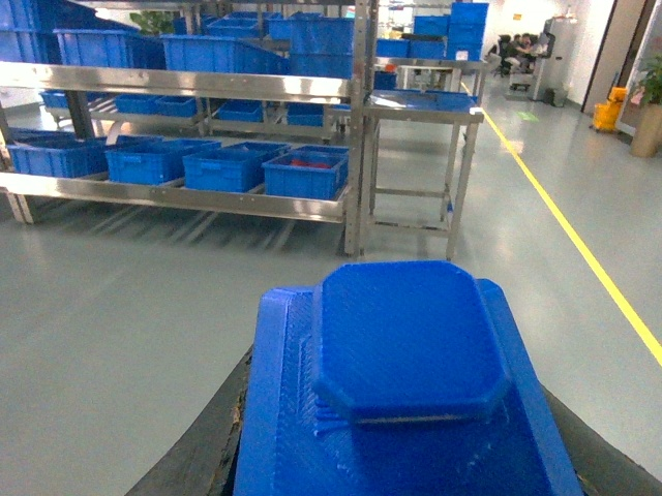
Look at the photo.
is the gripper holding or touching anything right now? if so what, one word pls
Unclear
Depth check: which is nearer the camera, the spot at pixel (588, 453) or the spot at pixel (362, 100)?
The spot at pixel (588, 453)
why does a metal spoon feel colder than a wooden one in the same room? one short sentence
Metal conducts heat away from your hand faster than wood does.
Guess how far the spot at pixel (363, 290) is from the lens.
2.8 inches
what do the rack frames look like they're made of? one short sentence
They look like they're made of silvery metal.
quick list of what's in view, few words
Blue bins, metal racks, grey floor, yellow floor line, blue object up close
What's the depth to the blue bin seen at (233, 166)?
81.0 inches
